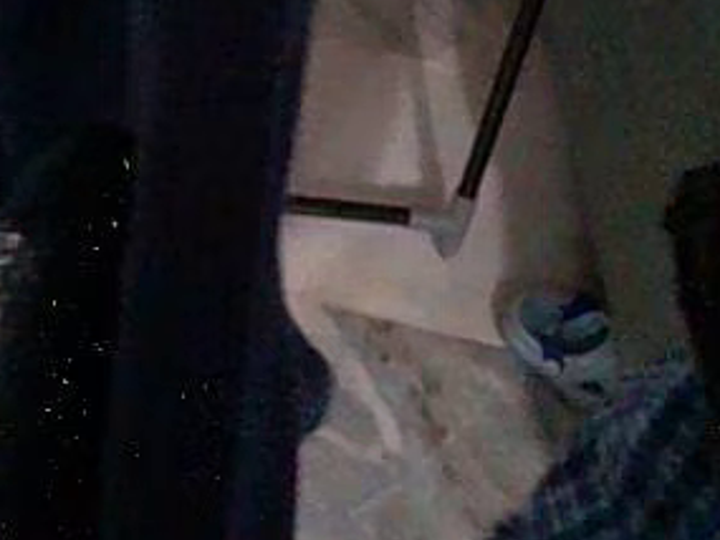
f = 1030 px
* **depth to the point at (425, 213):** 932 millimetres
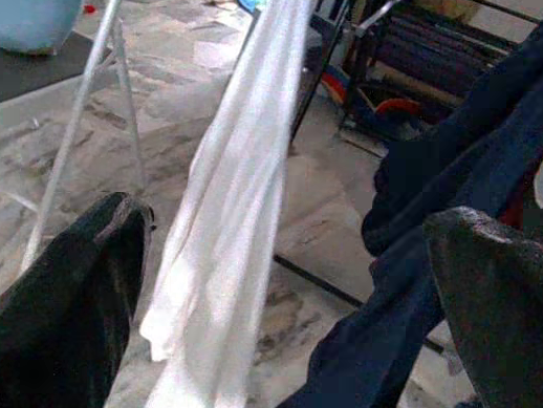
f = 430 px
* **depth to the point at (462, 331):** 87 millimetres
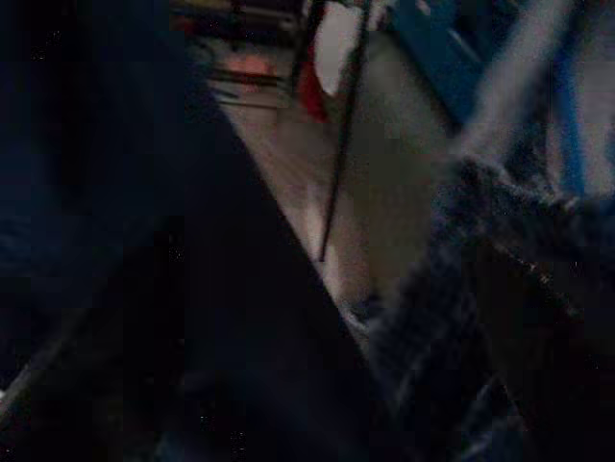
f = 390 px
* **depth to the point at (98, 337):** 60 millimetres
